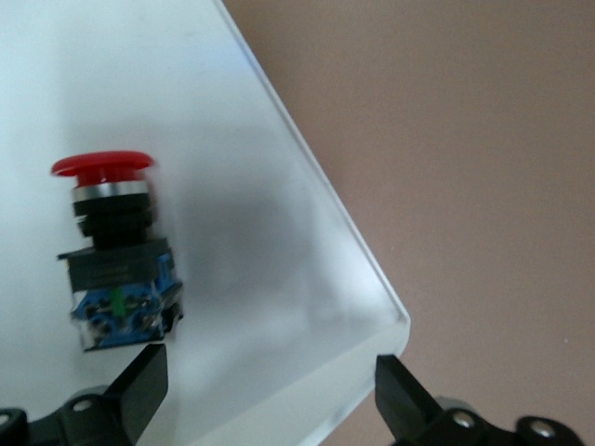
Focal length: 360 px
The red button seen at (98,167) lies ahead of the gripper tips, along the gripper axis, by 0.009 metres.
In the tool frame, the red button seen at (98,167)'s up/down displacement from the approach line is 0.085 metres up.
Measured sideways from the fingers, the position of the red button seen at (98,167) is 0.081 metres left.
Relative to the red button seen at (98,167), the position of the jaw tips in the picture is lower.
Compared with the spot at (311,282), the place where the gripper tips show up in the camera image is lower.
